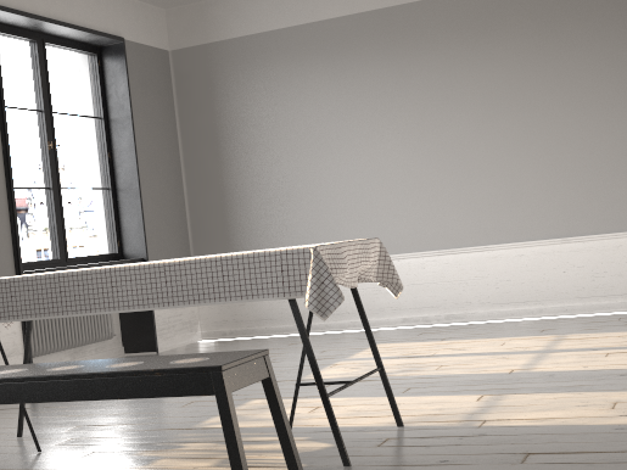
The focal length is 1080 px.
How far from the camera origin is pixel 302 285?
381cm

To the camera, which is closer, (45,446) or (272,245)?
(45,446)

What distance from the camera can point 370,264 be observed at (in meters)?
4.42

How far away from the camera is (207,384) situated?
3.31 metres

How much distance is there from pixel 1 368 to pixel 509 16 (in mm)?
5862

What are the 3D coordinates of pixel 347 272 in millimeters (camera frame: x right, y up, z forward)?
(123, -137, 4008)

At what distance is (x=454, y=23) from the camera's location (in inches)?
346

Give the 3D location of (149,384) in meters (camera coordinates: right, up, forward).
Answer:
(-0.52, -0.47, 3.37)

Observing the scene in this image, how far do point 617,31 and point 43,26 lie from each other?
14.1ft

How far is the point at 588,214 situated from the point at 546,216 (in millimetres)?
313

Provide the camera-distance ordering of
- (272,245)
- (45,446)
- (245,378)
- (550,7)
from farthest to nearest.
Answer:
(272,245) > (550,7) > (45,446) > (245,378)

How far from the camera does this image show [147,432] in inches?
194

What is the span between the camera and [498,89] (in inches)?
342

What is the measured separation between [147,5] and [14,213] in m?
2.97

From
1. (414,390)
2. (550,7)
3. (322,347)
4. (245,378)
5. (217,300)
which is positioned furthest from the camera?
(550,7)

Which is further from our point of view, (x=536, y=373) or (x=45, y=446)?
(x=536, y=373)

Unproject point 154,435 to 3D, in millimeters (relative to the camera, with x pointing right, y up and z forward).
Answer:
(-723, -910, 4847)

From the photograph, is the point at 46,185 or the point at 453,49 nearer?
the point at 46,185

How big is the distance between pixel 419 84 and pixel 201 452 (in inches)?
204

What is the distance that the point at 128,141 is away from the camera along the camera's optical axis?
878cm

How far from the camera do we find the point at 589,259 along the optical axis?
8.49 meters

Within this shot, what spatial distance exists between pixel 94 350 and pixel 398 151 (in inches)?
116

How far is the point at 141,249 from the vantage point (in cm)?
877
